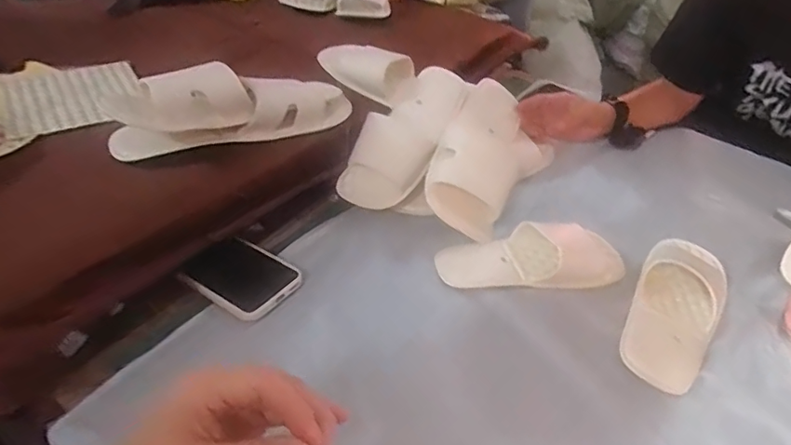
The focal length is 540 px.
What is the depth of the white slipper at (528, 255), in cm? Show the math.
Edge pixels: (434, 257), (621, 257)
Real size across the line of sight ~ 22.3 cm
Size in pixels = 621 - 434 = 187 px
Distance from the camera = focal length * real size / size in pixels = 540 * 22.3 / 187 = 64.4 cm
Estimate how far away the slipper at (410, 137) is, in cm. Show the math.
Edge pixels: (438, 67), (362, 207)
Real size across the line of sight ~ 21.2 cm
Size in pixels = sqrt((438 - 362)**2 + (207 - 67)**2) = 159 px
Distance from the camera = focal length * real size / size in pixels = 540 * 21.2 / 159 = 72.0 cm
